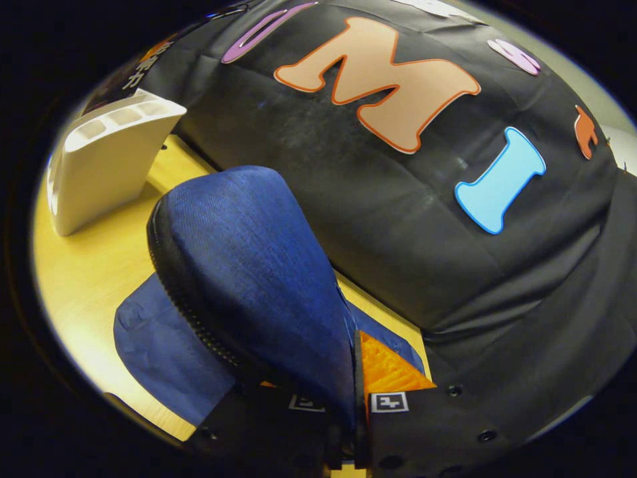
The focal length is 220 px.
Please identify which of pixel (429, 328) and pixel (250, 344) is nearest the camera. Return JSON.
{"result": "pixel (250, 344)"}

Could you check if pixel (332, 86) is closer to the camera than 70 cm? Return JSON.
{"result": true}

what is distance of pixel (501, 297) to the camera
[centimetres] Return JSON.
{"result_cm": 41.8}

